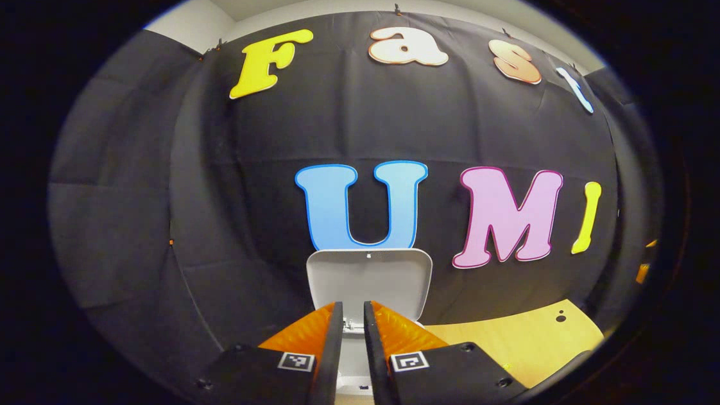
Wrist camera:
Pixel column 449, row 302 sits 21.7 inches from the camera.
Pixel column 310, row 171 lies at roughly 20.1 inches from the camera.
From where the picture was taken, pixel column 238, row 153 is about 20.9 inches away.
